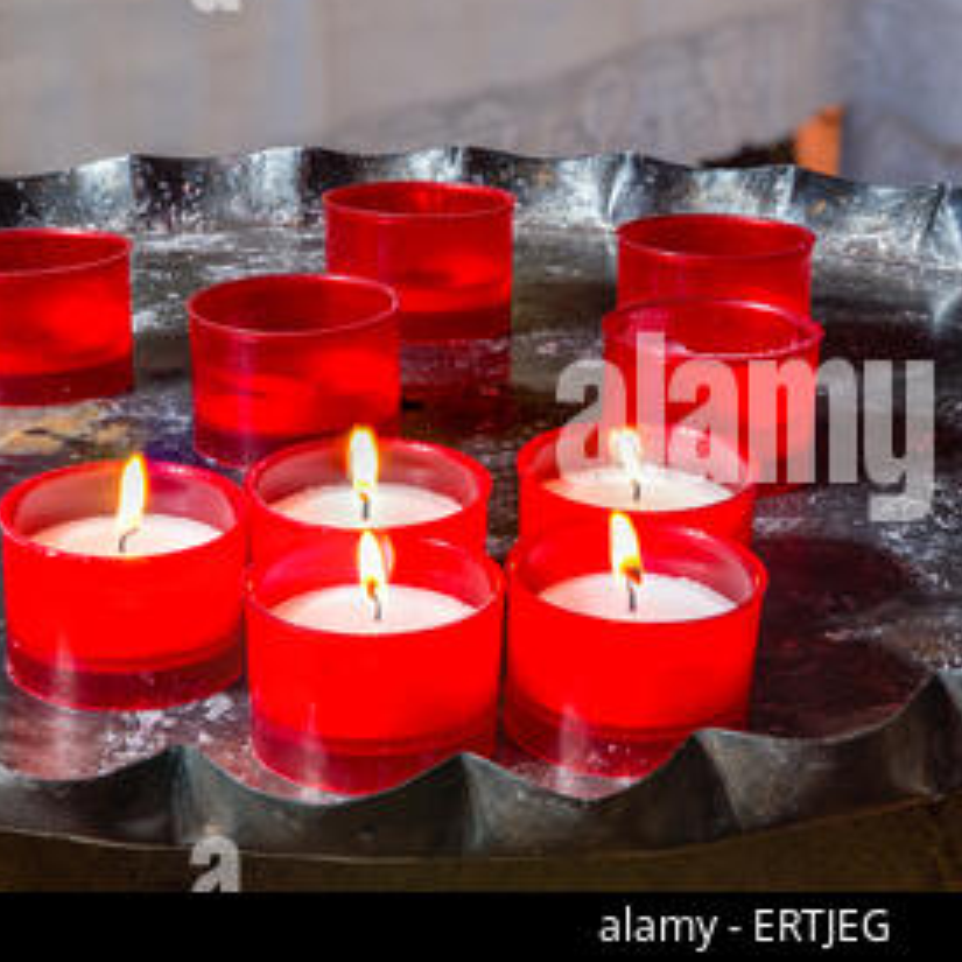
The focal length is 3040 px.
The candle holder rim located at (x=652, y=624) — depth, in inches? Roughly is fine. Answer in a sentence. From where the picture was taken, the candle holder rim located at (x=652, y=624) is about 27 inches away.
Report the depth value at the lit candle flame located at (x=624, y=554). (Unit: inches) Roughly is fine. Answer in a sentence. The lit candle flame located at (x=624, y=554) appears at a camera distance of 29 inches.
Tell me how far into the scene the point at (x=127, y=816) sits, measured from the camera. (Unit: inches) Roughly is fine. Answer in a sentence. The camera sees the point at (x=127, y=816) at a depth of 26 inches.
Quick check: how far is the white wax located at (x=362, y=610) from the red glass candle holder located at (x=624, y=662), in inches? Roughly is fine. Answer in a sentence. The segment joining the white wax located at (x=362, y=610) and the red glass candle holder located at (x=624, y=662) has a length of 3 inches.
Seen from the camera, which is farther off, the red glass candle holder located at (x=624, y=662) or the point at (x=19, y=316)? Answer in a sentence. Of the red glass candle holder located at (x=624, y=662) and the point at (x=19, y=316), the camera is farther from the point at (x=19, y=316).
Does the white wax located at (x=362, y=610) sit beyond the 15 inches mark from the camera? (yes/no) Yes
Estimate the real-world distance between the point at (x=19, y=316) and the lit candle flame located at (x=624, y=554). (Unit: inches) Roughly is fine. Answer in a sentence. The vector from the point at (x=19, y=316) to the lit candle flame located at (x=624, y=554) has a length of 10 inches.
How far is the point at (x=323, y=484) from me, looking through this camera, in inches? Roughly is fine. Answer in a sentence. The point at (x=323, y=484) sits 32 inches from the camera.
